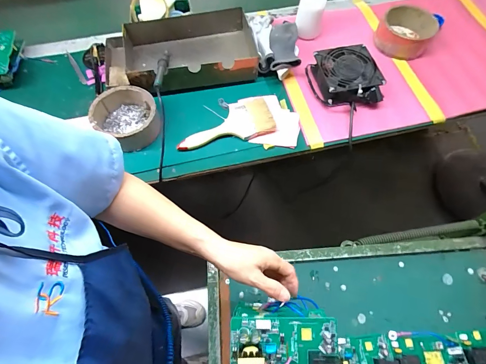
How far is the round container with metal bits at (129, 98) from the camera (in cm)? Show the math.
Opposite edges: (88, 118), (160, 118)
Actual size across the view ≈ 14.4 cm
Size in the image = 160 − 88 = 72 px
Focal length ≈ 280 px
Distance from the camera = focal length × actual size ÷ size in the image = 280 × 14.4 ÷ 72 = 56.0 cm
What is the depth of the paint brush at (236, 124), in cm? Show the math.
Opposite edges: (177, 146), (273, 117)
Actual size across the view ≈ 20.5 cm
Size in the image = √((273 − 177)² + (146 − 117)²) = 100 px
Distance from the camera = focal length × actual size ÷ size in the image = 280 × 20.5 ÷ 100 = 57.4 cm
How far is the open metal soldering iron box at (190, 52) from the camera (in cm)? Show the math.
Opposite edges: (106, 62), (255, 42)
Actual size across the view ≈ 33.6 cm
Size in the image = √((255 − 106)² + (62 − 42)²) = 150 px
Distance from the camera = focal length × actual size ÷ size in the image = 280 × 33.6 ÷ 150 = 62.7 cm
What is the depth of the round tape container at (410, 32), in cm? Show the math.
Opposite edges: (420, 7), (387, 56)
Actual size across the view ≈ 13.9 cm
Size in the image = √((420 − 387)² + (56 − 7)²) = 59 px
Distance from the camera = focal length × actual size ÷ size in the image = 280 × 13.9 ÷ 59 = 66.0 cm
